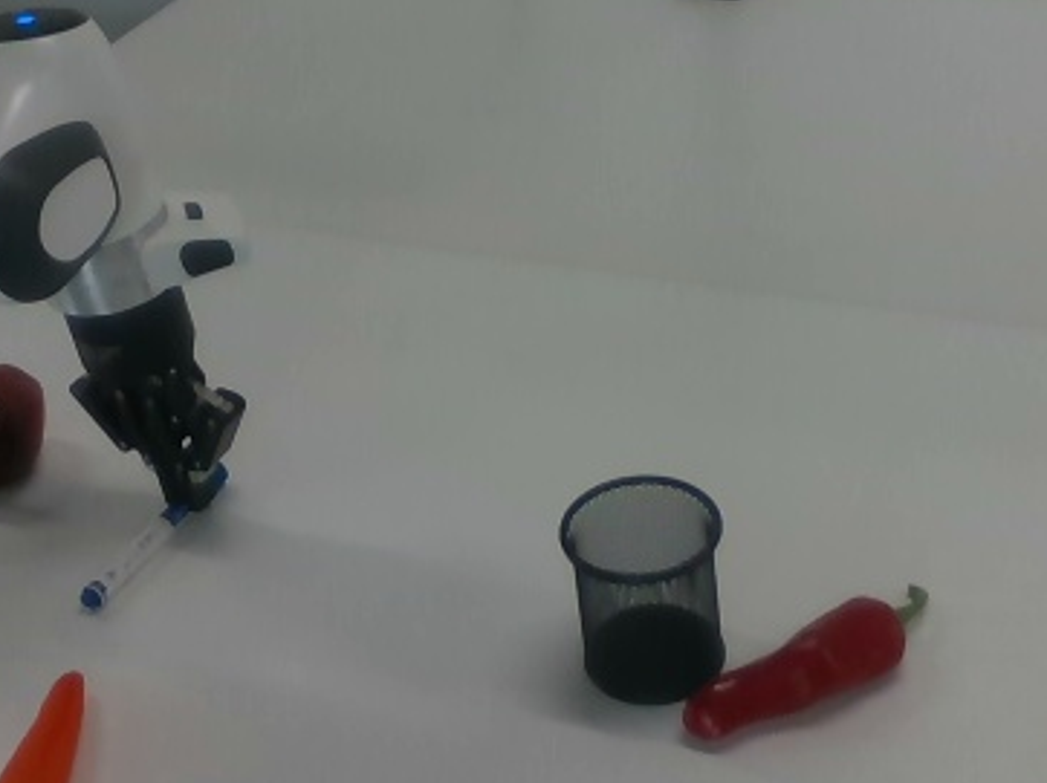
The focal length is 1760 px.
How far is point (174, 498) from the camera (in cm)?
119.7
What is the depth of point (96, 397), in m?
1.17
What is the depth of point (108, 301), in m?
1.06
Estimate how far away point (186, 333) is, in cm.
111.1
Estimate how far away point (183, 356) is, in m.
1.11
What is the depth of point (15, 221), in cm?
93.2
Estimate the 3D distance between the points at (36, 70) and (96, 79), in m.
0.04
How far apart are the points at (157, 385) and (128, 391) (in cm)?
2.7
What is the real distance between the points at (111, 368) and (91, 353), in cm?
1.5
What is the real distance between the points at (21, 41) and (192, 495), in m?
0.34
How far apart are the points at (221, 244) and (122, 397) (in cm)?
13.7
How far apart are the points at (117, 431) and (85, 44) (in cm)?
29.3
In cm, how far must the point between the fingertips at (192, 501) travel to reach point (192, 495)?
2.4
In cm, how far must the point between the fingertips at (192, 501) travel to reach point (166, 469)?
3.2
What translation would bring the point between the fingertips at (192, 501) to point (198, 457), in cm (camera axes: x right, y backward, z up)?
1.3, 5.5, 3.3
